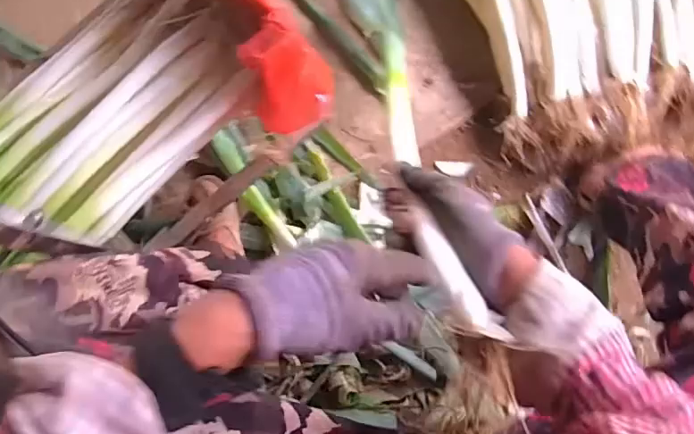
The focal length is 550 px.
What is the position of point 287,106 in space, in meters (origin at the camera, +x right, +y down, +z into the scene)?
(-0.058, -0.110, 0.539)

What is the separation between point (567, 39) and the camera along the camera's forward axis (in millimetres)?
721

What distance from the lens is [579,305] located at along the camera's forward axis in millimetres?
374

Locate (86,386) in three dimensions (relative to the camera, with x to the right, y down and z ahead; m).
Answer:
(-0.128, 0.085, 0.243)

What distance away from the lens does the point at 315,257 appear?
310 millimetres

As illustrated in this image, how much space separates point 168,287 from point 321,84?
0.246 metres

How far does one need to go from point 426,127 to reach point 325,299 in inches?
22.27

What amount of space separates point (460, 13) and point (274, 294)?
653mm

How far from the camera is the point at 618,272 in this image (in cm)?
76.1

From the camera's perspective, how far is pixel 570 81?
2.373 ft

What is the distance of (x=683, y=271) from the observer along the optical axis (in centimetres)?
51.6

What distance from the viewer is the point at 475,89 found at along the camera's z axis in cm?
79.3

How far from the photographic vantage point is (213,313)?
27.1cm

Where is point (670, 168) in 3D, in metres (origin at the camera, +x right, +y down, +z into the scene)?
(0.414, -0.064, 0.611)

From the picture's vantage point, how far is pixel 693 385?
1.318ft
